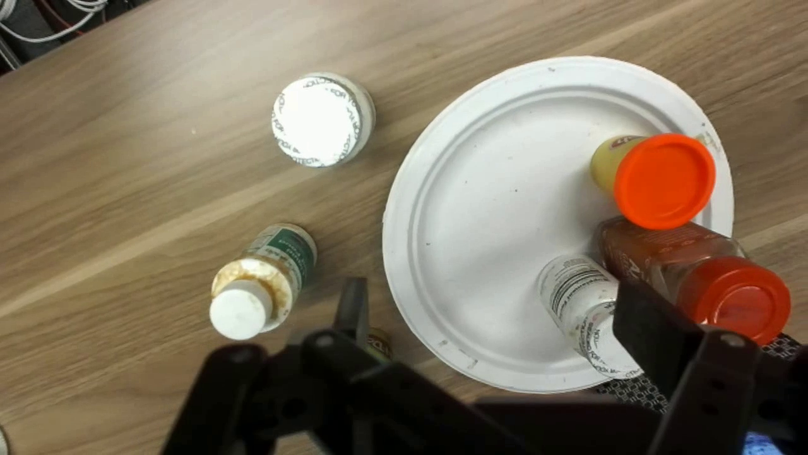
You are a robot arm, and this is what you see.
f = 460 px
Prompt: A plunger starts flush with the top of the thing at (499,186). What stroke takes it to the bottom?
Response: 0.8 in.

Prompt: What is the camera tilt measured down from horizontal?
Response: 74°.

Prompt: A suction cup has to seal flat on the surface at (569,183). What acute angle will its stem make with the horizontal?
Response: 89°.

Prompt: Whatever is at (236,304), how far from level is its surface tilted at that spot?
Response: 2°.

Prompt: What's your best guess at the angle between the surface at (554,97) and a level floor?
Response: 48°.

